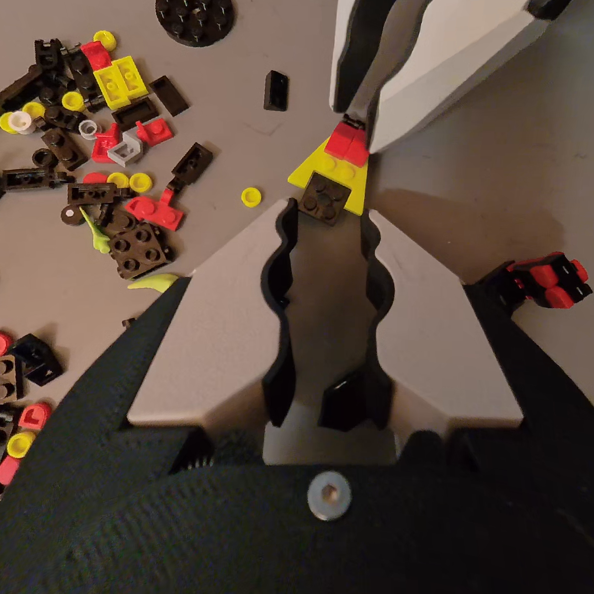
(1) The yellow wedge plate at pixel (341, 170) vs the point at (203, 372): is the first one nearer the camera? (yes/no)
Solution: No
